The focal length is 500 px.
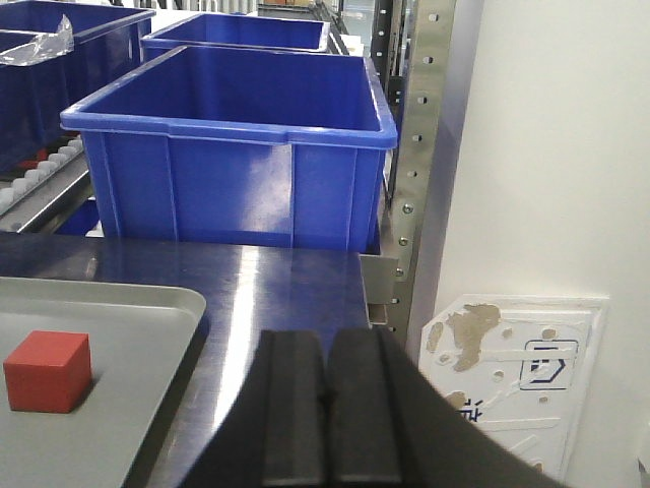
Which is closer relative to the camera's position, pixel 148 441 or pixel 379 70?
pixel 148 441

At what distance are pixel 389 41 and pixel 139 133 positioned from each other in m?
0.652

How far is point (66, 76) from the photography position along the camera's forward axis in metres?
0.861

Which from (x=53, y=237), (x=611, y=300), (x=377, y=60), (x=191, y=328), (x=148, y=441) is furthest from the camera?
(x=377, y=60)

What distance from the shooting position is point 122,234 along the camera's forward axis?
1.939 ft

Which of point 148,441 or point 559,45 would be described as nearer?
point 148,441

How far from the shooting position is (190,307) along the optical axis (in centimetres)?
42.6

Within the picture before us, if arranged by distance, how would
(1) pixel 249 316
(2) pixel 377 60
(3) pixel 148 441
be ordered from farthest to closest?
1. (2) pixel 377 60
2. (1) pixel 249 316
3. (3) pixel 148 441

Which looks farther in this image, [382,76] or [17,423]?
[382,76]

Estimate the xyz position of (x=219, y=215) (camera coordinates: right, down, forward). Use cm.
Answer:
(-12.0, -1.3, 57.6)

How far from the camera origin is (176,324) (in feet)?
1.344

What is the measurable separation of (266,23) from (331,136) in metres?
0.746

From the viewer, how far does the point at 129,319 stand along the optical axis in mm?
412

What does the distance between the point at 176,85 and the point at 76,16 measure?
0.426 m

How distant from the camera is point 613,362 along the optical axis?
90.5 cm

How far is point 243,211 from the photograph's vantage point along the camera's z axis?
574mm

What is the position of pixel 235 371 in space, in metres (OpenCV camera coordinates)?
(-0.065, 0.106, 0.367)

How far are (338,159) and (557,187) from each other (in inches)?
16.91

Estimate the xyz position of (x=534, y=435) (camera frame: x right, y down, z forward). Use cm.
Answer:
(37.8, 37.9, 92.0)

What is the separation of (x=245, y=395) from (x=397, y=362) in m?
0.029

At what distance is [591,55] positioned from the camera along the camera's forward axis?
2.378 ft

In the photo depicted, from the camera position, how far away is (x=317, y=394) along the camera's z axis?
89 mm

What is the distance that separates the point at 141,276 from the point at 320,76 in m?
0.524
